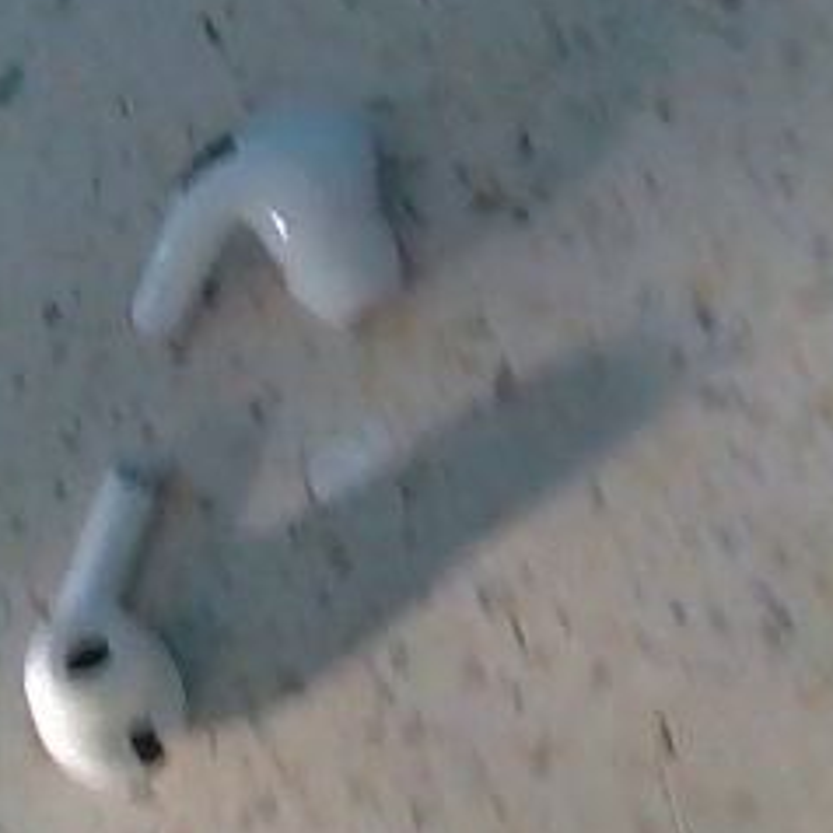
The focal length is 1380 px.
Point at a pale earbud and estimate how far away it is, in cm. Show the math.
Position in the image: (295, 176)
Opposite edges: (164, 227), (384, 215)
Size in pixels = sqrt((384 - 164)^2 + (227 - 215)^2) = 220 px
True size: about 2.3 cm
Depth = focal length * true size / size in pixels = 1380 * 2.3 / 220 = 14.4 cm
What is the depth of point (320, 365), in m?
0.15
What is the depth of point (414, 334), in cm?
14.6
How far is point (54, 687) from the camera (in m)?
0.14
